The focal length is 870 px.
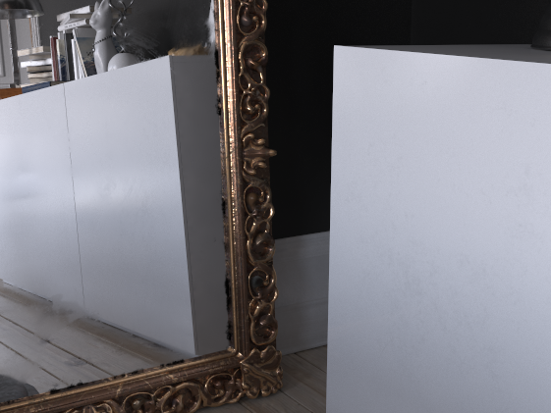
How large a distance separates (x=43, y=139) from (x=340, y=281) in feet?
2.26

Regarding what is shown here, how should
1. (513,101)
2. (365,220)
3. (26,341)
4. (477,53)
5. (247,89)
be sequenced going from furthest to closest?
1. (247,89)
2. (26,341)
3. (365,220)
4. (477,53)
5. (513,101)

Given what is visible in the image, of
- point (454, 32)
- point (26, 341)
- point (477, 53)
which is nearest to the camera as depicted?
point (477, 53)

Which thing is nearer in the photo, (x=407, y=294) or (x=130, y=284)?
(x=407, y=294)

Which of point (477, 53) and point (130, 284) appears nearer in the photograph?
point (477, 53)

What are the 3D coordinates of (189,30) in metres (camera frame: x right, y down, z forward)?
(-0.20, -0.40, 2.01)

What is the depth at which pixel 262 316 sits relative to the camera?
7.15ft

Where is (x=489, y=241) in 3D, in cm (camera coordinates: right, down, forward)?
(36, 6, 143)

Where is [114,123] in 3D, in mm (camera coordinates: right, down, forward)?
(-352, -184, 1939)

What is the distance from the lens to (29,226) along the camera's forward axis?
1869 millimetres

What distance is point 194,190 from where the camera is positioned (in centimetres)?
206

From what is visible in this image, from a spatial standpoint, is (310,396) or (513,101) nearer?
(513,101)

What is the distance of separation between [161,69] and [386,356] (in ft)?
2.67

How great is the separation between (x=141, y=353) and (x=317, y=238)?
66cm

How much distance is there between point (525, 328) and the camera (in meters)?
1.38

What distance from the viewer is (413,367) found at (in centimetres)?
164

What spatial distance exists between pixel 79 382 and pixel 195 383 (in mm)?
278

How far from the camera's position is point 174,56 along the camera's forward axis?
6.54ft

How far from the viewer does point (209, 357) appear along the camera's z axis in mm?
2116

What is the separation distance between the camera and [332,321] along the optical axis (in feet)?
6.11

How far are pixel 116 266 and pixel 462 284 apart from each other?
2.72 feet

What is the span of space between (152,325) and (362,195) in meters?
0.63

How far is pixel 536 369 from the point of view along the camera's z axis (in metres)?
1.37
